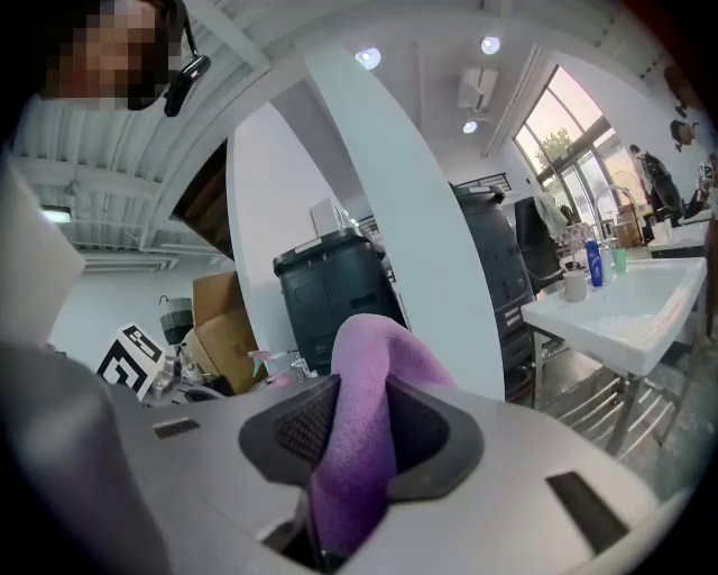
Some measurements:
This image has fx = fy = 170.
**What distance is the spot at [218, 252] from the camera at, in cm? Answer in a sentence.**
From where the picture was taken, the spot at [218, 252] is about 246.2 cm away.

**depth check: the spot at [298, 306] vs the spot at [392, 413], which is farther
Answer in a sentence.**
Of the two, the spot at [298, 306] and the spot at [392, 413], the farther is the spot at [298, 306].

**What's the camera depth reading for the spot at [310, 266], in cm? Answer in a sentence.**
From the look of it, the spot at [310, 266] is 75.3 cm from the camera.

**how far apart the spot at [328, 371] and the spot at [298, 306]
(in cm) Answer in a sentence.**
The vector from the spot at [328, 371] to the spot at [298, 306] has a length of 33.5 cm.

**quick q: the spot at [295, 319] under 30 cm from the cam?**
Nope.

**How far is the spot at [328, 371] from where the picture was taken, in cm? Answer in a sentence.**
The estimated depth of the spot at [328, 371] from the camera is 74.4 cm.

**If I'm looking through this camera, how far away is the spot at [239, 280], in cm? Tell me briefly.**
The depth of the spot at [239, 280] is 84.6 cm.

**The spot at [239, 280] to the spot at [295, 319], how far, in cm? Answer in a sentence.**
The segment joining the spot at [239, 280] and the spot at [295, 319] has a length of 43.6 cm.

